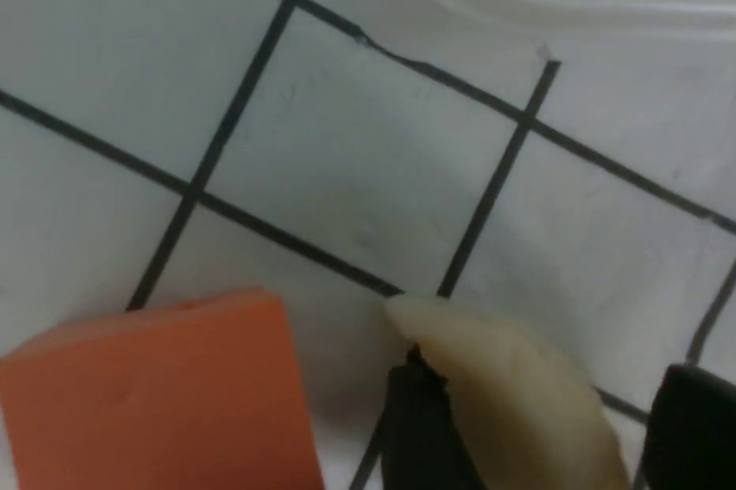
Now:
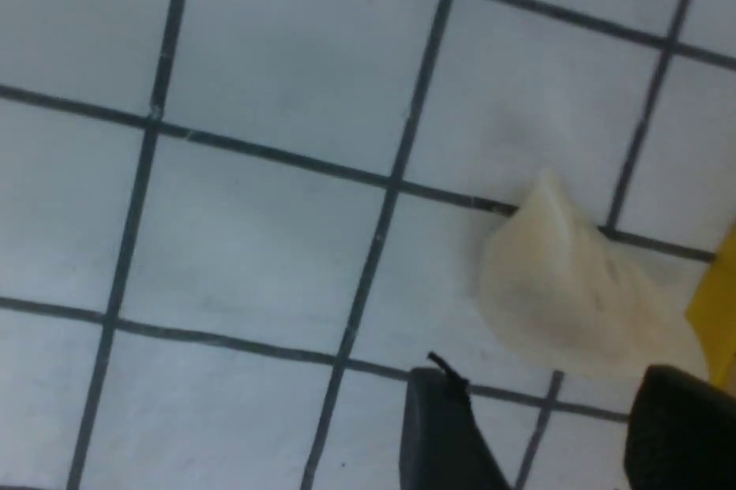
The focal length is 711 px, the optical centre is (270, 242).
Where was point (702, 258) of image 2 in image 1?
out of view
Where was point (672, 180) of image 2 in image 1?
out of view
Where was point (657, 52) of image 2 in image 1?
out of view
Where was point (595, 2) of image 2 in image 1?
out of view
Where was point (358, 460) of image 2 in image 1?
out of view
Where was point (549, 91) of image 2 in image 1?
out of view
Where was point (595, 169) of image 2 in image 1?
out of view
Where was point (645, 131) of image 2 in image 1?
out of view
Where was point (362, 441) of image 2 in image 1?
out of view
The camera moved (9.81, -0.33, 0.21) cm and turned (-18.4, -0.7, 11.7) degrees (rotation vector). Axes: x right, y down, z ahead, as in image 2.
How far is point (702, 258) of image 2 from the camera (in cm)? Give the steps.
Match in image 1: out of view, so can't triangulate
Depth by eye ≈ 15.8 cm
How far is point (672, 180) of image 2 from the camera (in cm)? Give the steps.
Match in image 1: out of view, so can't triangulate
Depth by eye ≈ 15.3 cm
